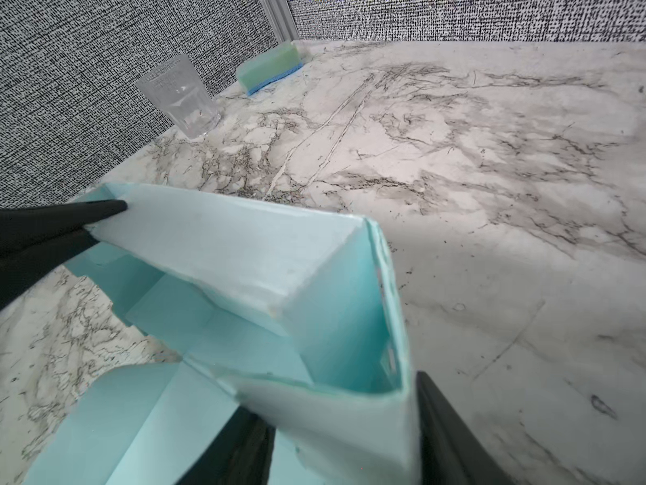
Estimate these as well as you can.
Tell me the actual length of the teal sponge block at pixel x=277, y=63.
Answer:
about 11.1 centimeters
